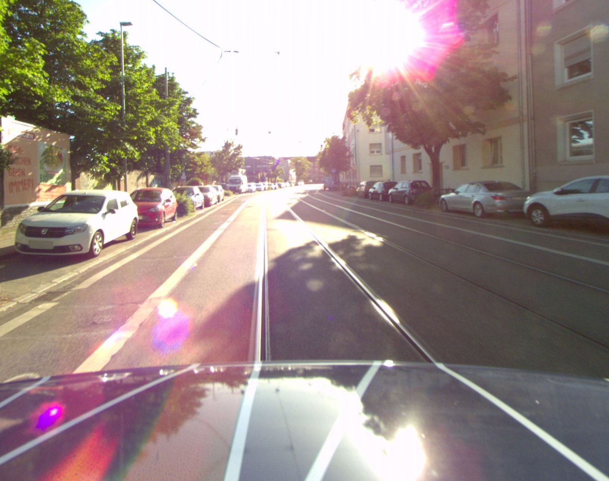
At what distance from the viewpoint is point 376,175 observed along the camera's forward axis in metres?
52.2

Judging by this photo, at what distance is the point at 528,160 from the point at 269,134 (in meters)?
17.9

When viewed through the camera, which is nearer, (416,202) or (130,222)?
(130,222)

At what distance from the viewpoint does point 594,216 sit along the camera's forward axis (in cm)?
1031

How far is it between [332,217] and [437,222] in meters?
4.31

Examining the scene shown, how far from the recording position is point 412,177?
98.7 ft

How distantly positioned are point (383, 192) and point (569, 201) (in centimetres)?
1567

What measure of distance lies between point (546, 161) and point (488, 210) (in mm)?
4651

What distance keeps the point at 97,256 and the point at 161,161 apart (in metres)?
23.3

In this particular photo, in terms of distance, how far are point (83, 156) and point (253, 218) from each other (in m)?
7.89

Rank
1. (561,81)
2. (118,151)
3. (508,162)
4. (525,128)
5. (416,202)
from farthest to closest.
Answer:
(416,202), (508,162), (525,128), (561,81), (118,151)

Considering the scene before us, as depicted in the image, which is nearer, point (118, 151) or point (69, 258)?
point (69, 258)

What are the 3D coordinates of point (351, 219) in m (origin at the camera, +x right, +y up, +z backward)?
(1.88, 0.95, -15.61)

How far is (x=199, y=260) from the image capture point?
25.7ft

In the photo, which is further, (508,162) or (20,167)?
(508,162)

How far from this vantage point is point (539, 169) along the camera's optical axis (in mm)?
16958

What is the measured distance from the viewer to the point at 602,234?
10.5 meters

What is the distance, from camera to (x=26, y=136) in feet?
32.7

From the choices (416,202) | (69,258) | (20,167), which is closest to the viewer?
(69,258)

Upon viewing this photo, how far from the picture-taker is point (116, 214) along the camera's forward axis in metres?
8.95

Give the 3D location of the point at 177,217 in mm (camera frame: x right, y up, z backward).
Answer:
(-5906, 1042, -15556)

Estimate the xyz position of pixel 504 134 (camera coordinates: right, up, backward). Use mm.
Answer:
(9858, 5428, -18570)

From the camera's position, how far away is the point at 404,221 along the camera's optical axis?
15247mm
